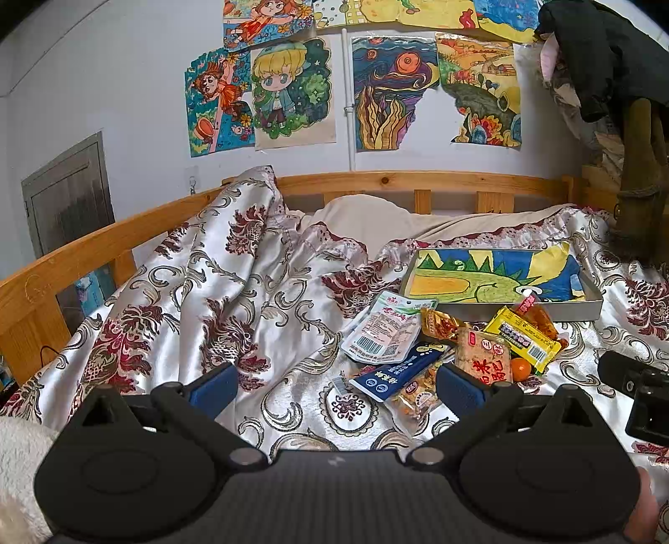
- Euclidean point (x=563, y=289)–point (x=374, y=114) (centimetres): 69.3
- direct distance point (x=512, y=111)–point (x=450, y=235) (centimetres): 48.7
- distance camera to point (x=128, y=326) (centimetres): 29.5
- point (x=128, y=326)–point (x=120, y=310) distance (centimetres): 4.6
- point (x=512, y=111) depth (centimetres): 72.8
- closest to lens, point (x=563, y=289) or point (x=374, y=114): point (x=563, y=289)
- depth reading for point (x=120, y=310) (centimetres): 32.0
